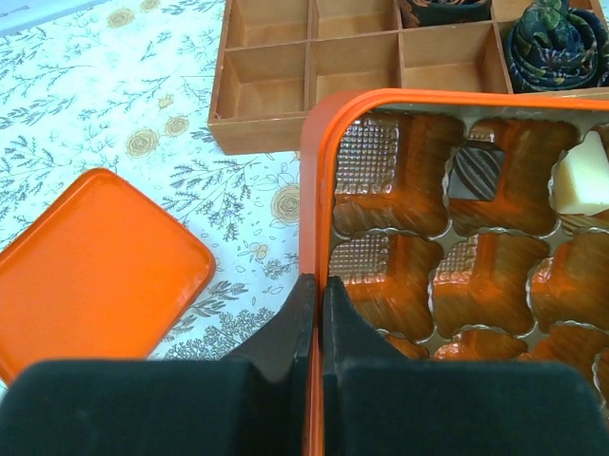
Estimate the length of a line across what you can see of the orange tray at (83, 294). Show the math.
True span ≈ 19.1 cm
Edge pixels: (1, 376), (165, 212)
Span in the image = sqrt((165 - 1)^2 + (376 - 212)^2) = 232 px
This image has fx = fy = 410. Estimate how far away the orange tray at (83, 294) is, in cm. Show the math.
Distance from the camera = focal length * true span / span in the image = 410 * 19.1 / 232 = 33.8 cm
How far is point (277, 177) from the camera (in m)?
0.383
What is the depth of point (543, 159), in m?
0.171
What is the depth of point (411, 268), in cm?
18.0
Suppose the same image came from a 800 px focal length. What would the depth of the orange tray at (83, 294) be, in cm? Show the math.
Distance from the camera = focal length * true span / span in the image = 800 * 19.1 / 232 = 65.9 cm
